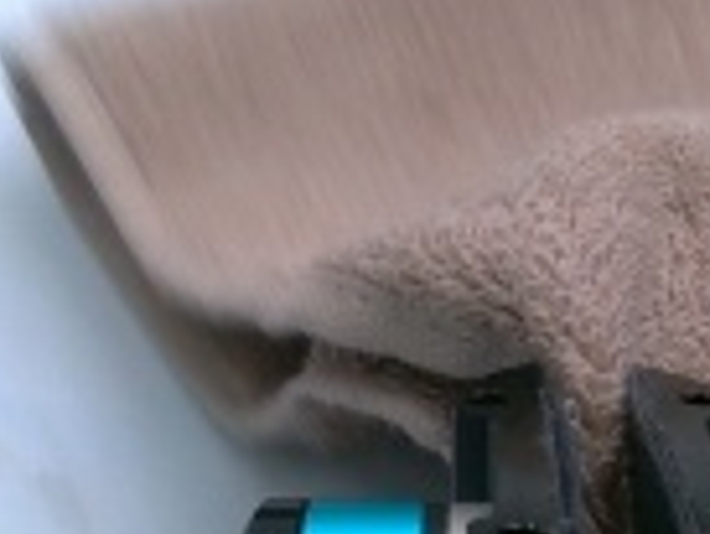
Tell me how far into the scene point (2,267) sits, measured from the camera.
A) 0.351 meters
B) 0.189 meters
B
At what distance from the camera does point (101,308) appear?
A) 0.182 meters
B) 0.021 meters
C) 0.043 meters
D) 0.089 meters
A
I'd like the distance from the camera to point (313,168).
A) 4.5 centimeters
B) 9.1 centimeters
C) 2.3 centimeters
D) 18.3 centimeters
D
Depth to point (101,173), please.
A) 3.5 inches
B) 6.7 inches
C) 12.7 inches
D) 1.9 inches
B
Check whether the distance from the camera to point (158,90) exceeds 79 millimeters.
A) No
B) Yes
B
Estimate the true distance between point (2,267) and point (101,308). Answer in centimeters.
1.9 centimeters
